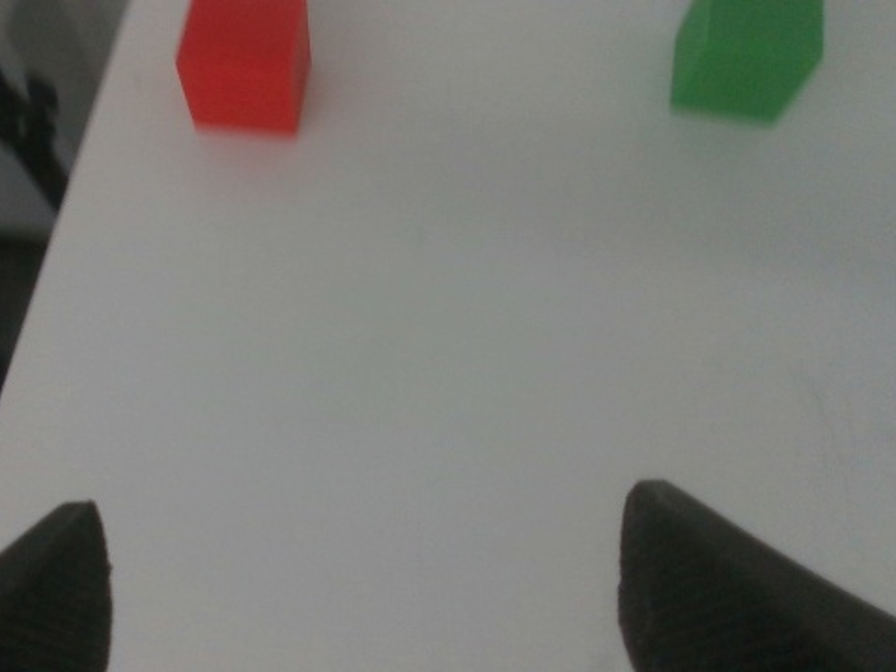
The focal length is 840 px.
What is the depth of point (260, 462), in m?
0.359
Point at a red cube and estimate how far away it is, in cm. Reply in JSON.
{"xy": [247, 66], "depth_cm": 37.2}
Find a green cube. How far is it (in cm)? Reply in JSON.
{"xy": [747, 55], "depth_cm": 38.3}
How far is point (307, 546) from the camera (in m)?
0.345
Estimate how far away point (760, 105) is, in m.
0.409
